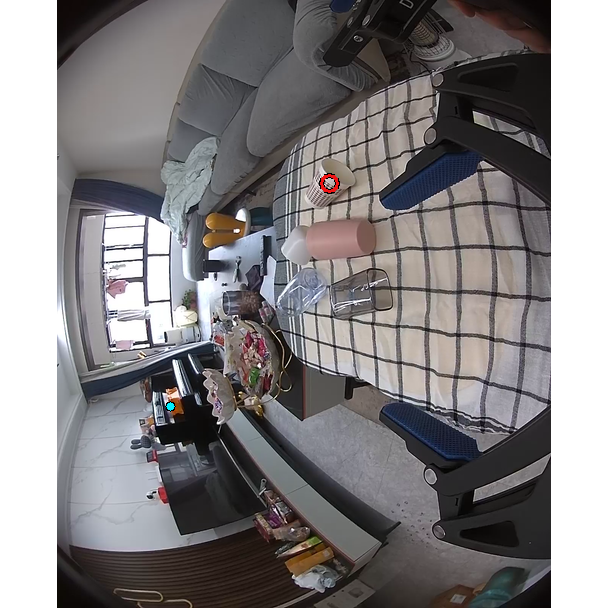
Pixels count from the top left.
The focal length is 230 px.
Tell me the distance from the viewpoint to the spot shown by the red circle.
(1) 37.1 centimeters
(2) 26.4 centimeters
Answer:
1
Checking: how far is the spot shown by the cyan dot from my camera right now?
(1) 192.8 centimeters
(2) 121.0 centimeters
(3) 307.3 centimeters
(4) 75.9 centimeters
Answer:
1
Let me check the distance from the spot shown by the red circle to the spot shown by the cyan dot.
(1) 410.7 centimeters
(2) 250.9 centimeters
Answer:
2
